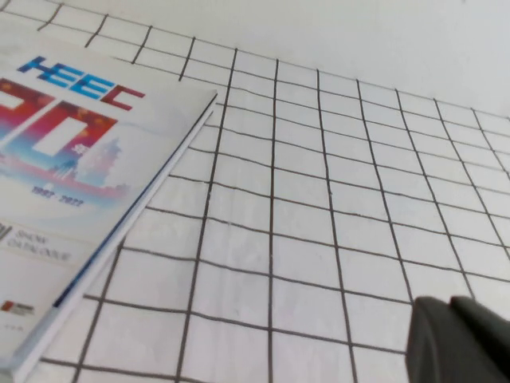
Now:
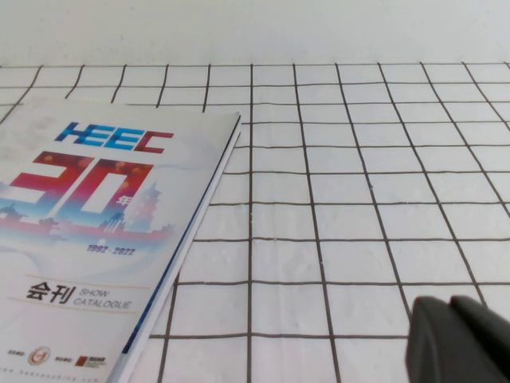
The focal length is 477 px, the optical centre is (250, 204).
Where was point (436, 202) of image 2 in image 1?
[388, 221]
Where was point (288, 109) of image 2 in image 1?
[264, 101]
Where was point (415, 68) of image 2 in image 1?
[390, 93]
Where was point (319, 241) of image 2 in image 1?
[273, 234]
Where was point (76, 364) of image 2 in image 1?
[2, 308]
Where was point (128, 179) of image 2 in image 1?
[88, 129]
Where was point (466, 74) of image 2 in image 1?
[435, 110]
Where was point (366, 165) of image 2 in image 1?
[329, 172]
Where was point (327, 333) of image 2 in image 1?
[266, 325]
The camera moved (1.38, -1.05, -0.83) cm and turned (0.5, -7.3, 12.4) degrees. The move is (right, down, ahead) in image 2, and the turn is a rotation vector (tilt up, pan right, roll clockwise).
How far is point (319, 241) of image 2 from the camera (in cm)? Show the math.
Match in image 1: (273, 234)
Lens distortion: small
Without the rotation = (273, 234) rotated by (-0.5, 7.3, -12.4) degrees = (341, 226)
Parallax in x = 341 - 319 = 22 px
Pixels from centre = 341 - 250 = 91 px
Depth = (focal length * move right - pixels from centre * move ahead) / parallax = (477 * 1.38 - 91 * (-0.83)) / 22 = (658.26 - (-75.53)) / 22 = 733.79 / 22 = 33.4 cm
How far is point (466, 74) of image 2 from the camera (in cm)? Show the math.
Match in image 1: (435, 110)
Lens distortion: small
Without the rotation = (435, 110) rotated by (-0.5, 7.3, -12.4) degrees = (482, 63)
Parallax in x = 482 - 466 = 16 px
Pixels from centre = 482 - 250 = 232 px
Depth = (focal length * move right - pixels from centre * move ahead) / parallax = (477 * 1.38 - 232 * (-0.83)) / 16 = (658.26 - (-192.56)) / 16 = 850.82 / 16 = 53.2 cm
